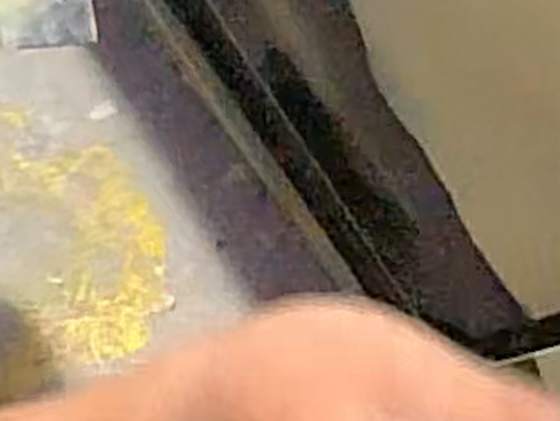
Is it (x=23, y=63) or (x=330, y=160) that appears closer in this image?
(x=330, y=160)

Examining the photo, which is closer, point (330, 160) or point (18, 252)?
point (330, 160)

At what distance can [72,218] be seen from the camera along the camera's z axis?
3.034 ft

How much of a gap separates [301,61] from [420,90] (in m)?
0.12

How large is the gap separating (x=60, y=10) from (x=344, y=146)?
22.2 cm

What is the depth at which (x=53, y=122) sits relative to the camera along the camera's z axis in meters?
0.94

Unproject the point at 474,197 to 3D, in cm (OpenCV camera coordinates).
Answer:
(8.8, -0.6, 47.5)

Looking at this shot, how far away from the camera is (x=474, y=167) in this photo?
0.47 m

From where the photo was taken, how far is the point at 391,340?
0.950 ft

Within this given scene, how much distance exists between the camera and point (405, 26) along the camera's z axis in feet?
1.50

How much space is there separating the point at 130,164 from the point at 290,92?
37.7 cm

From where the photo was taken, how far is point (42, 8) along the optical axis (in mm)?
400

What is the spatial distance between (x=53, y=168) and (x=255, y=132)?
1.006 ft

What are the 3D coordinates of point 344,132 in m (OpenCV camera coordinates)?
(0.036, -0.044, 0.574)

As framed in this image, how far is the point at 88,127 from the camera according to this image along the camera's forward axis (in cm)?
95.3

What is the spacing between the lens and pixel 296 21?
56.1cm

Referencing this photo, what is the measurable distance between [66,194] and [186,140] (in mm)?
125

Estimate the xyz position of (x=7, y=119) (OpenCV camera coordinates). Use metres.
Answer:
(-0.250, -0.083, 0.927)

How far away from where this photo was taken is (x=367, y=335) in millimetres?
294

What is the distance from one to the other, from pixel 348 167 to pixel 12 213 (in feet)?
1.40
